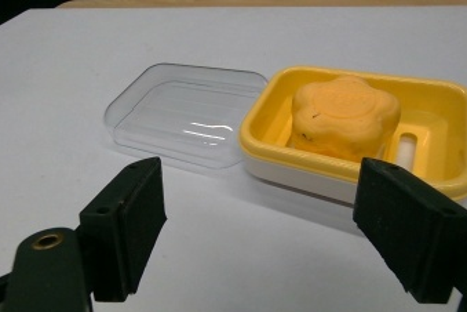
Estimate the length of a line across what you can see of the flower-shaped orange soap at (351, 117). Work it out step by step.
True size ≈ 6.2 cm
Opposite edges: (292, 104), (396, 128)
Size in the image = √((396 − 292)² + (128 − 104)²) = 107 px
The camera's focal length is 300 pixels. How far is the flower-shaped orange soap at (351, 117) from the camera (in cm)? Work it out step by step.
Depth = focal length × true size ÷ size in the image = 300 × 6.2 ÷ 107 = 17.4 cm
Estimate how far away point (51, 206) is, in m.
0.220
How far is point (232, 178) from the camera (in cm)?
21.1
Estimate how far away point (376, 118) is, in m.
0.165
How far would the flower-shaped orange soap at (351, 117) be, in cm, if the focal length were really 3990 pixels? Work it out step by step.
Depth = focal length × true size ÷ size in the image = 3990 × 6.2 ÷ 107 = 231.2 cm
